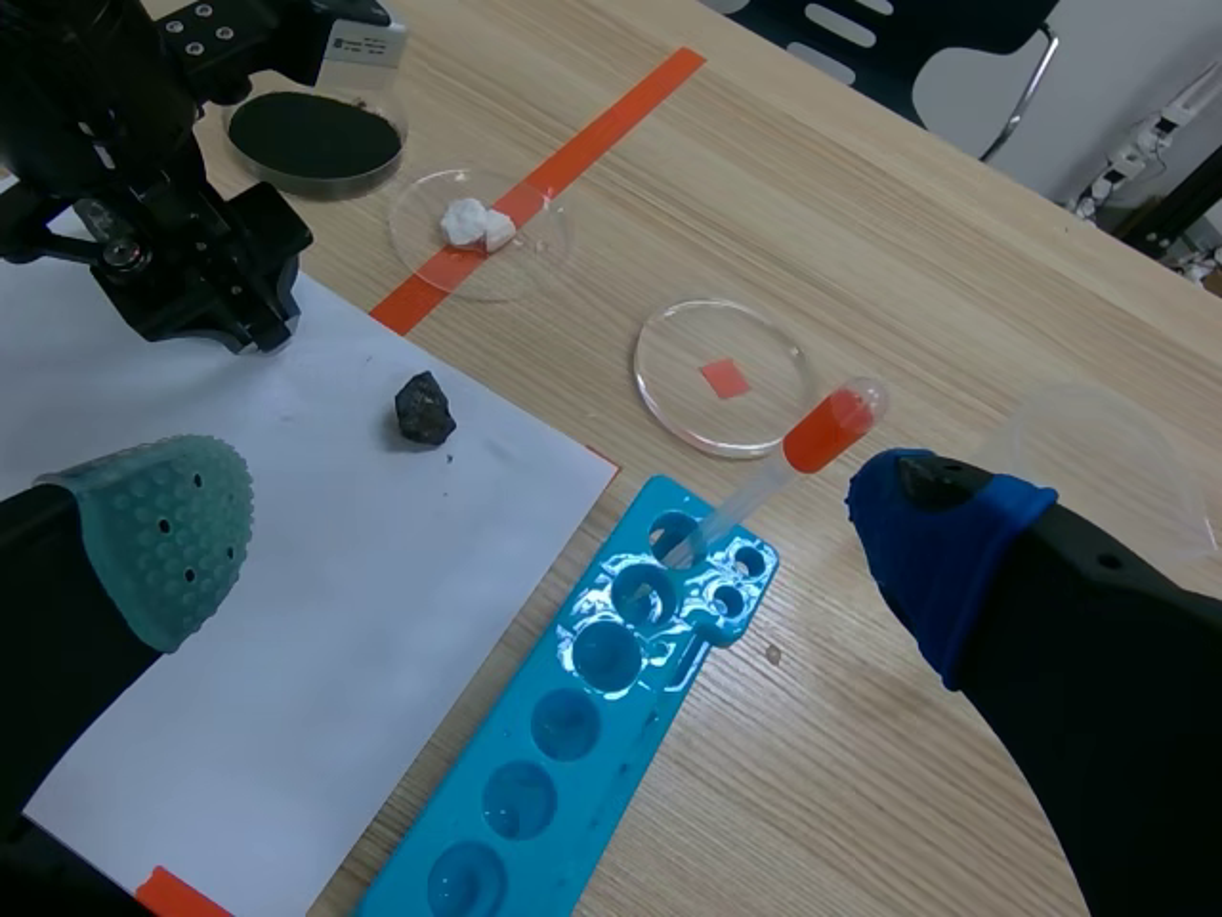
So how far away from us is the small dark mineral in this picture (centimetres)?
30.2 centimeters
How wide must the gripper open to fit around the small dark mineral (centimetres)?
2.0 centimeters
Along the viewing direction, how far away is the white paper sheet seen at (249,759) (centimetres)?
24.0 centimeters
